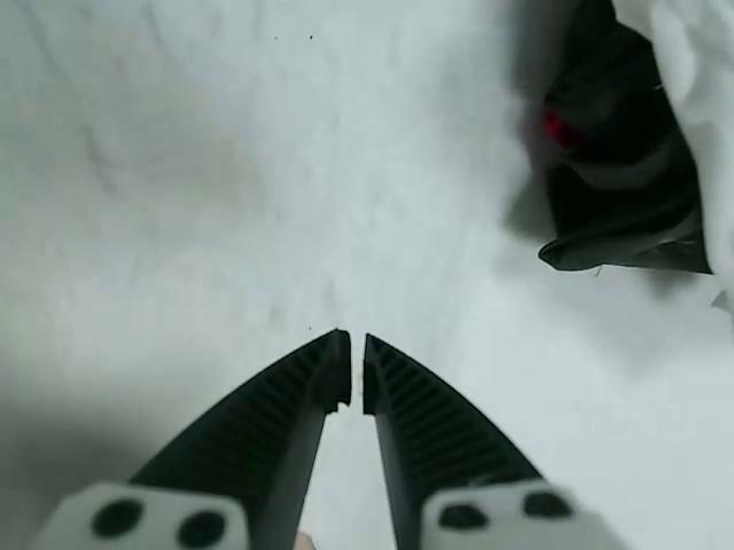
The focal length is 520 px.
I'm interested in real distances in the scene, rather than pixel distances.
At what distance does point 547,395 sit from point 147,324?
15.5 centimetres

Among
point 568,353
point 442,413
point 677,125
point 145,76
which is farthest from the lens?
point 568,353

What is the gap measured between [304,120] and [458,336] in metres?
0.10

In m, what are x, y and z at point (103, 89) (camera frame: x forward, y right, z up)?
(0.171, -0.091, 0.061)

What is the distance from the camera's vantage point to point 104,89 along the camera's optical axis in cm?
17.2

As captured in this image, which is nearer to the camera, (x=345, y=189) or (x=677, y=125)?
(x=677, y=125)

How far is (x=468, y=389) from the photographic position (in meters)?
0.20

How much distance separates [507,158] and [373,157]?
49 mm

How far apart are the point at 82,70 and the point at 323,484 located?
17.2 centimetres

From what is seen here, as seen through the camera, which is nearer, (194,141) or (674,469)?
(194,141)

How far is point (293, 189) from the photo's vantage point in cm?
18.3

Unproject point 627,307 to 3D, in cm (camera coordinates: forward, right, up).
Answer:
(20.4, 9.8, -1.3)

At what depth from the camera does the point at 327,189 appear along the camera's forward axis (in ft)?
0.60

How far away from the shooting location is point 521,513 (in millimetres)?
74

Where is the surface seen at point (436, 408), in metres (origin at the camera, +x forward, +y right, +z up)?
(0.105, 0.012, -0.027)

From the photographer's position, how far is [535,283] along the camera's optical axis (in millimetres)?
199

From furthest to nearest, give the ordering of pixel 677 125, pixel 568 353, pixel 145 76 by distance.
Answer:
pixel 568 353, pixel 145 76, pixel 677 125

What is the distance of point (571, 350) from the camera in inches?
8.09

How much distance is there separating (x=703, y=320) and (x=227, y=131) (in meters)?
0.20

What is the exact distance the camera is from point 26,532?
0.645 ft

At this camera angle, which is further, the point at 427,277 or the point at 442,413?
the point at 427,277

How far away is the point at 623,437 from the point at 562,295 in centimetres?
6.8

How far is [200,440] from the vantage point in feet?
0.31
